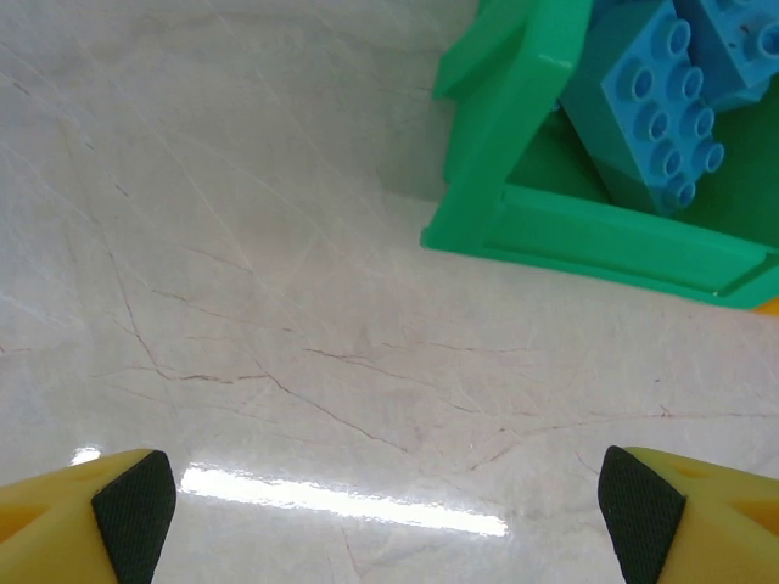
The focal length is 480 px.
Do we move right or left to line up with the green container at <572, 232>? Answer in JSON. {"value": "right"}
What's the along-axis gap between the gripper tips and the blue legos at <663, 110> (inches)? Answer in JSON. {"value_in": 3}
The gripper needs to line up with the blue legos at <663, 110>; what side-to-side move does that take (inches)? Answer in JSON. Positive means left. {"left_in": -3}
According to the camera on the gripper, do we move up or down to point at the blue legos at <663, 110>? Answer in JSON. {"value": "up"}
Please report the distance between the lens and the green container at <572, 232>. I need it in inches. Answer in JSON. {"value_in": 5}
